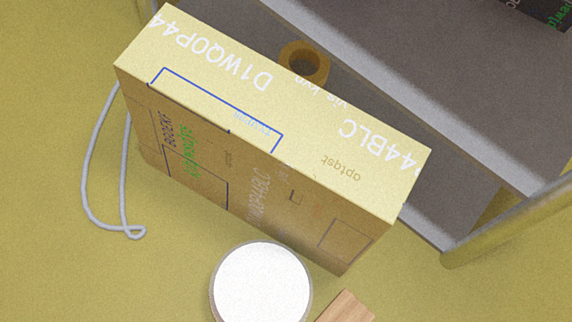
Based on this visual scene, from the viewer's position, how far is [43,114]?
1.718ft

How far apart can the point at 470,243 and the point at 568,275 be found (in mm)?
142

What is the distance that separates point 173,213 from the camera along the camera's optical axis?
1.640 feet

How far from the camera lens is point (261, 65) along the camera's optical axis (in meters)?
0.371

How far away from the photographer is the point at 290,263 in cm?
45.8

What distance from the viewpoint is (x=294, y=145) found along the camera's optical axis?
1.150 feet

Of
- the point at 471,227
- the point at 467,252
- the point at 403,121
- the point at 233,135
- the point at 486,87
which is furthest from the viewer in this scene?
the point at 403,121

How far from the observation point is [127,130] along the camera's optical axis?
52.1 cm

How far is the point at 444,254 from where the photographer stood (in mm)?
497

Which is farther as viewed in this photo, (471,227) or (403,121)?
(403,121)

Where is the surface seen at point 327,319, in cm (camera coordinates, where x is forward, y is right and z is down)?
(45.2, 3.4, 12.9)

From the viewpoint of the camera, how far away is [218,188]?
46.4 cm

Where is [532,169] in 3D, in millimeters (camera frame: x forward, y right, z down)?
(373, 166, 6)

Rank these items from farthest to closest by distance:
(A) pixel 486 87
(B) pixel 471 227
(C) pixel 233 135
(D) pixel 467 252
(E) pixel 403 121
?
(E) pixel 403 121 > (B) pixel 471 227 > (D) pixel 467 252 > (A) pixel 486 87 > (C) pixel 233 135

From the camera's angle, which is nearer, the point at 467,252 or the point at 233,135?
the point at 233,135

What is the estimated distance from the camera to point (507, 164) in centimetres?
37.2

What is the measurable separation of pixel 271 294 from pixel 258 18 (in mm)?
292

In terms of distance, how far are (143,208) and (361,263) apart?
203 mm

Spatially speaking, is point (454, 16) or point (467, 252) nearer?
point (454, 16)

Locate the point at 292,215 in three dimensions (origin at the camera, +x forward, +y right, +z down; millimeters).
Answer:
(421, 5, 42)

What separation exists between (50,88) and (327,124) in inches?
12.32

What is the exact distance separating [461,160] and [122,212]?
1.066 feet

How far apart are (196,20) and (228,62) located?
4.0 centimetres
